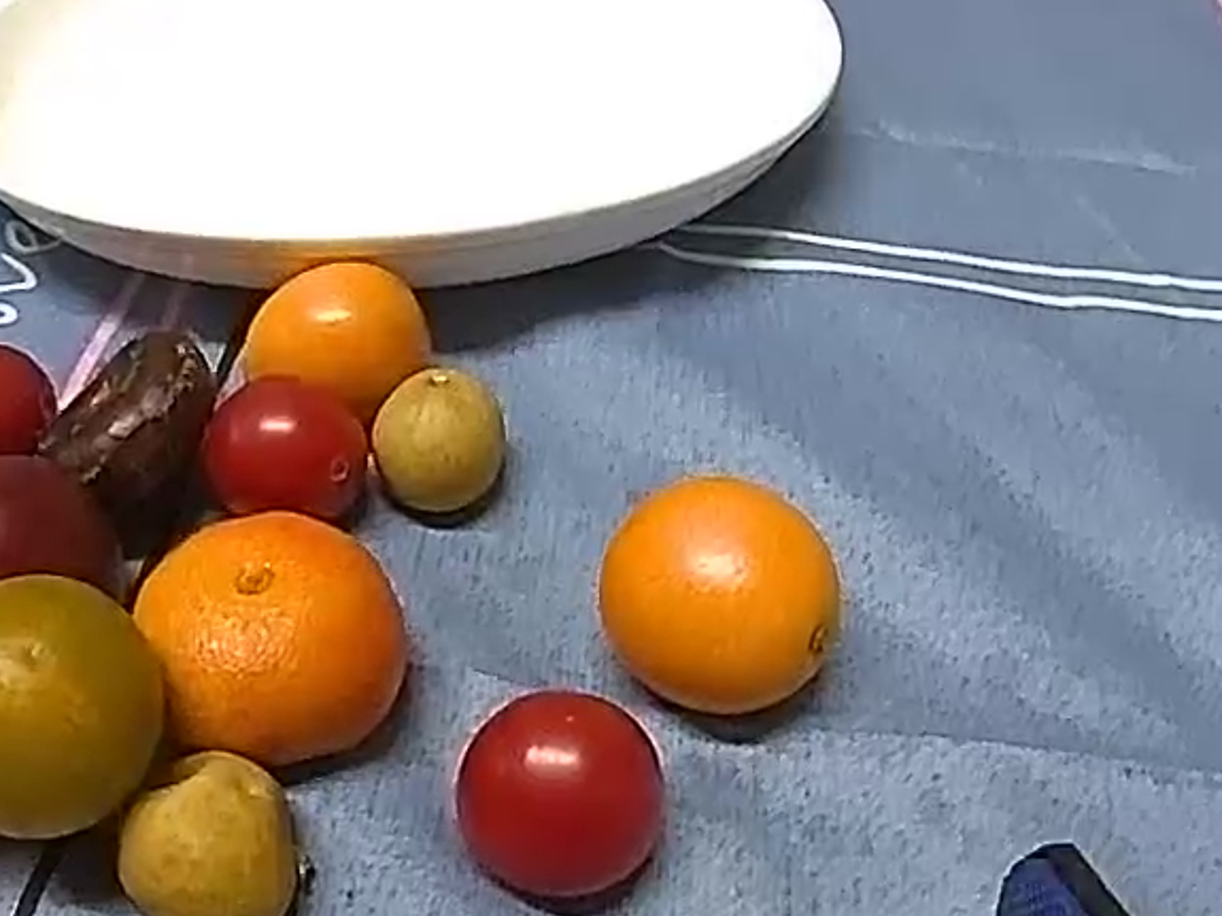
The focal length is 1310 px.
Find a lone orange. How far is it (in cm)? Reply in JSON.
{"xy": [721, 594], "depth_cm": 19.6}
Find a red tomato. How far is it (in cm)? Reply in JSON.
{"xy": [559, 793], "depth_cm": 17.5}
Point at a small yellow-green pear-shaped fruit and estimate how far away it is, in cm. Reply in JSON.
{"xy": [209, 846], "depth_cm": 17.5}
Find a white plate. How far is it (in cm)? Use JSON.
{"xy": [88, 156], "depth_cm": 35.3}
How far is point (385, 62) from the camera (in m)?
0.395
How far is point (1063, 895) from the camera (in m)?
0.099
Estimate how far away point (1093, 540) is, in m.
0.236
